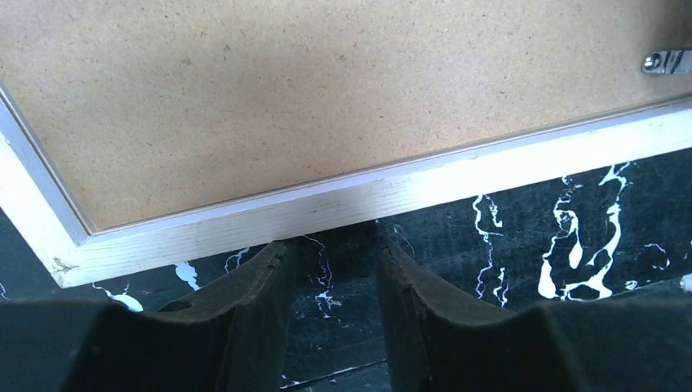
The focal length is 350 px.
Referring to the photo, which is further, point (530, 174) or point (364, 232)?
point (364, 232)

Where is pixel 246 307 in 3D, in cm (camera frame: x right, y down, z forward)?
(-2.0, 2.3, 7.4)

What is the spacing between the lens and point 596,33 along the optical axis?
0.117 metres

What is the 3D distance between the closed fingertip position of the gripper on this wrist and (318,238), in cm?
0.8

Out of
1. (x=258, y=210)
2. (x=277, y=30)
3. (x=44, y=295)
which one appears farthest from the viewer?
(x=44, y=295)

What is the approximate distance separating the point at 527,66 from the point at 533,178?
4.0 centimetres

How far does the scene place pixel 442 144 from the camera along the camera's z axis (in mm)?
129

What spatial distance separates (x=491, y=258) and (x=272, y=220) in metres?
0.105

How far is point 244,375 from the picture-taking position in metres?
0.070

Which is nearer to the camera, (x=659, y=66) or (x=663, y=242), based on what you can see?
(x=659, y=66)

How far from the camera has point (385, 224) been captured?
0.153m

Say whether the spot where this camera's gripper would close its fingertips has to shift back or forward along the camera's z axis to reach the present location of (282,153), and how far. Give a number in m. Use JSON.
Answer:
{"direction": "back", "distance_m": 0.023}

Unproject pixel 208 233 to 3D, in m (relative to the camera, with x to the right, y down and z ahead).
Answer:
(-0.049, 0.013, 0.131)

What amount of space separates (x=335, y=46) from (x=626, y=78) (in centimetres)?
10.4

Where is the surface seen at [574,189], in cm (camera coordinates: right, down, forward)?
(10.3, -0.5, 15.3)

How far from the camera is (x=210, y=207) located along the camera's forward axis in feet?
0.431

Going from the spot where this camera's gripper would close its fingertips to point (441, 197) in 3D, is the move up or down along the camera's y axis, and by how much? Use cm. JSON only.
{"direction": "up", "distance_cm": 1.9}

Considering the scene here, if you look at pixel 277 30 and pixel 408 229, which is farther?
pixel 408 229

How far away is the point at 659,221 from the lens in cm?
16.6

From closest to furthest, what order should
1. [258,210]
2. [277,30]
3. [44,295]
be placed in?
[277,30], [258,210], [44,295]

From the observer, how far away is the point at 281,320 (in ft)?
0.366

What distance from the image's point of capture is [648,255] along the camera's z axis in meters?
0.175

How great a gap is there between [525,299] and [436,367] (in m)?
0.148

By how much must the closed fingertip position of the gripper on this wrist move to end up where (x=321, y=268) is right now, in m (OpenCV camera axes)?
(-0.006, 0.014, 0.011)

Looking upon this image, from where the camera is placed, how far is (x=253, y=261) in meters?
0.109

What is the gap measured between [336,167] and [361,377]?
5.21 inches
